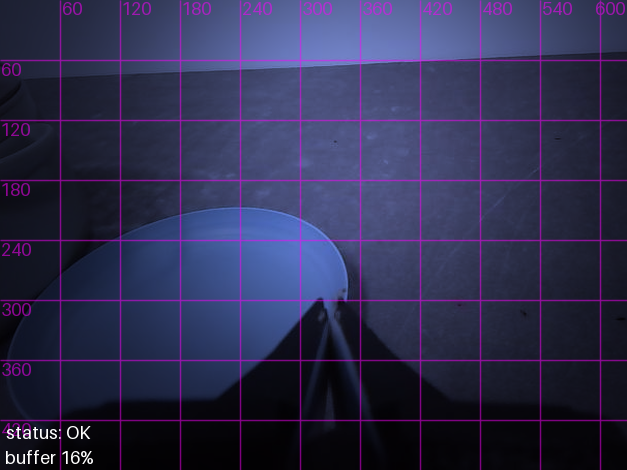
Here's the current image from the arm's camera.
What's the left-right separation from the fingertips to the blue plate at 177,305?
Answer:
102 mm to the left, more or less.
